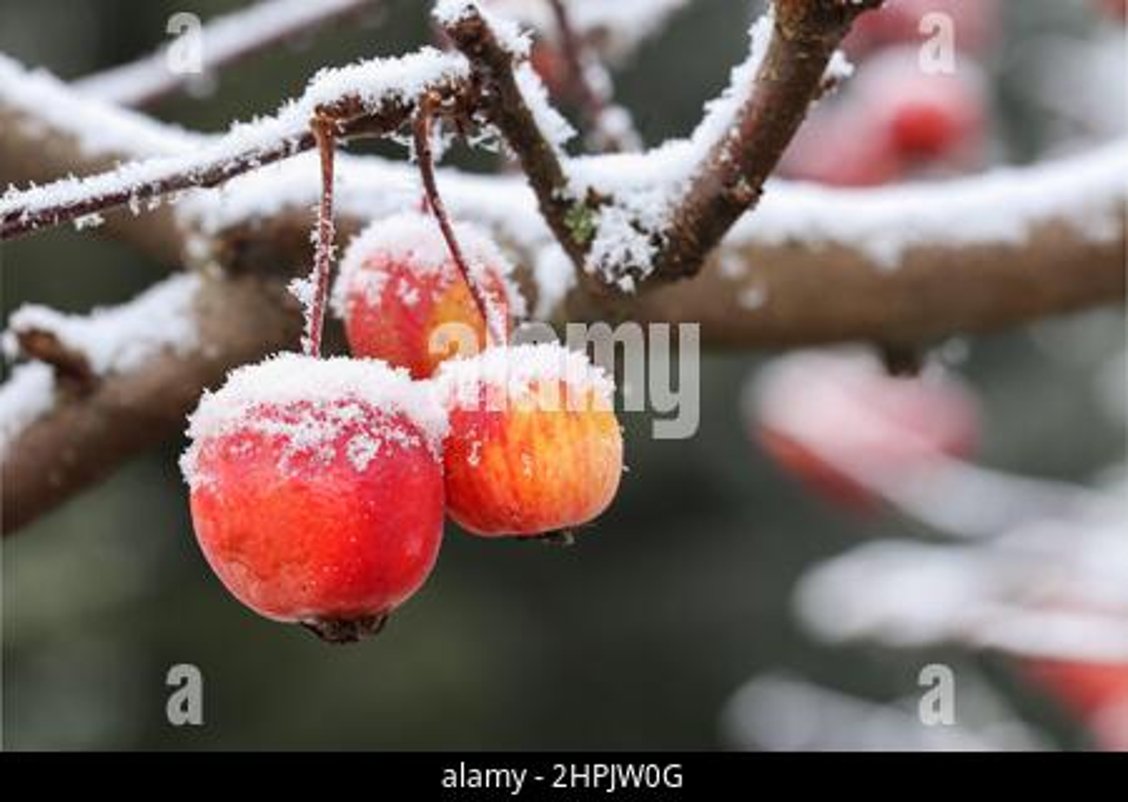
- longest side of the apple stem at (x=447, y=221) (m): 0.031
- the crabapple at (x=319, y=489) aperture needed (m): 0.028
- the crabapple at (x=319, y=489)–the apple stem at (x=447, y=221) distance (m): 0.036
